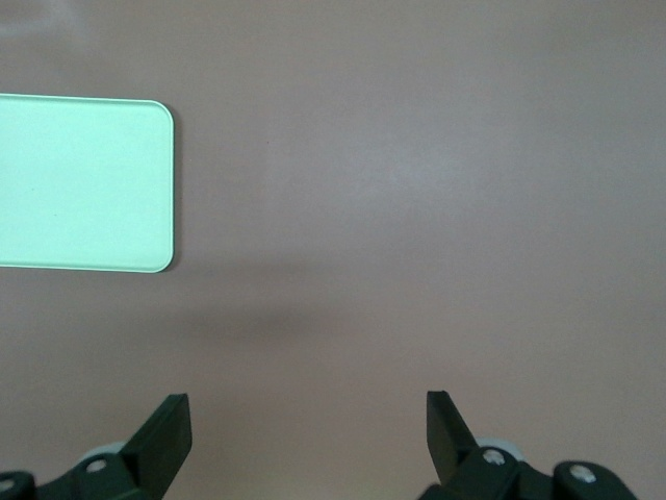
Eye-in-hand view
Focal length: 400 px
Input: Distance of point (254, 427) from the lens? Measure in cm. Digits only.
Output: 67.9
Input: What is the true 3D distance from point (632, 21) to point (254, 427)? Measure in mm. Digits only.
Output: 872
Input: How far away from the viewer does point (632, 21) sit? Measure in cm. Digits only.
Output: 60.1
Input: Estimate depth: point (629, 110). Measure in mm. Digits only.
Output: 615
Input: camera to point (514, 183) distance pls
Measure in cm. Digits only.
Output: 63.0
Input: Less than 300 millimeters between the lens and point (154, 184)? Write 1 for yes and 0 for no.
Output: 0
